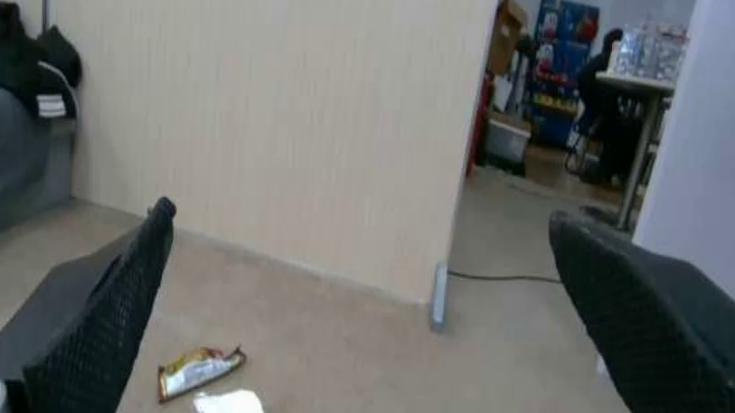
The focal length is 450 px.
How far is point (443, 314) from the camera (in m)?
1.236
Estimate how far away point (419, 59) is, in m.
1.241
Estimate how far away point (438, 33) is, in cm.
122.2
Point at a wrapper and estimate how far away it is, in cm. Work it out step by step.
Location: (198, 369)
Endpoints: (158, 386), (240, 349)
Span in the image = √((240 − 158)² + (386 − 349)²) = 90 px
Real span ≈ 18.2 cm
Depth = focal length × real span / span in the image = 450 × 18.2 / 90 = 91.0 cm
